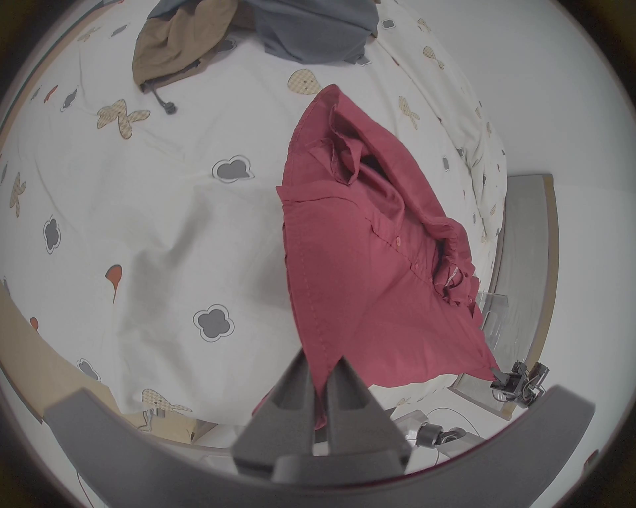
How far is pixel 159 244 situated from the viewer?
0.131 meters

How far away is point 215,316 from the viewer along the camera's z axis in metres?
0.172

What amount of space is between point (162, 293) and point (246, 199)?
137 millimetres

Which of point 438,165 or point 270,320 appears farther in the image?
point 438,165

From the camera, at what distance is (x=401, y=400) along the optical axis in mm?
397

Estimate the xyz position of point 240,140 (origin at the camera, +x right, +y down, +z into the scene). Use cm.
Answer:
(-8.8, -13.2, 16.3)

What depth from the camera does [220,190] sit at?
16.1 cm

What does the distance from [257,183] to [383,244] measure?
16.4 centimetres

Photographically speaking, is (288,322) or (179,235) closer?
(179,235)

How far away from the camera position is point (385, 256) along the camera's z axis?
20.3cm

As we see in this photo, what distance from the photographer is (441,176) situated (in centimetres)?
35.4

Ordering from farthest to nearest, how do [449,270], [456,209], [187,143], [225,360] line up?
[456,209] → [449,270] → [225,360] → [187,143]

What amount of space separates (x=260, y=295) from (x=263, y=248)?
0.055 m

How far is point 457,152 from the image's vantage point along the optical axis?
15.99 inches

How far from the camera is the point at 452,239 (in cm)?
28.4

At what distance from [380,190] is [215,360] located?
0.970 ft

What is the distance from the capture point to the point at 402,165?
19.0 centimetres

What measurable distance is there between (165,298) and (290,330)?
0.154 meters

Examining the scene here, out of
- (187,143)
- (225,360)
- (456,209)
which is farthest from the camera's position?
(456,209)

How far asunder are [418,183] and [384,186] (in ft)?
0.238

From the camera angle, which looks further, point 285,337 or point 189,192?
point 285,337

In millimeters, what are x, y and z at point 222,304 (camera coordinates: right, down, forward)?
(-108, 56, 175)

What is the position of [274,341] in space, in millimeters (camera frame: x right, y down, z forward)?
(-57, 114, 207)
